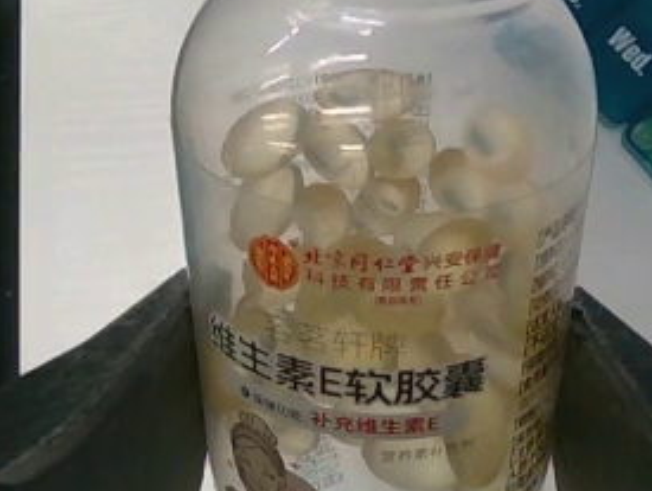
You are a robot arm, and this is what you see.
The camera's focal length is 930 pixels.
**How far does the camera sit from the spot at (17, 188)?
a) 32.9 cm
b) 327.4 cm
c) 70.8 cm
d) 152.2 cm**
a) 32.9 cm

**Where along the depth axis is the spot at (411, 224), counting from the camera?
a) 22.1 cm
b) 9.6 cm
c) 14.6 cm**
b) 9.6 cm

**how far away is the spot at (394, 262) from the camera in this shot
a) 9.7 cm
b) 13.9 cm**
a) 9.7 cm

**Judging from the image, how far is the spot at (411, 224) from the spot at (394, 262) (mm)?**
4 mm

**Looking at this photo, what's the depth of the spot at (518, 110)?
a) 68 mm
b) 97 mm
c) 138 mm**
b) 97 mm

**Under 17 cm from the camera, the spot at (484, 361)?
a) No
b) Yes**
b) Yes

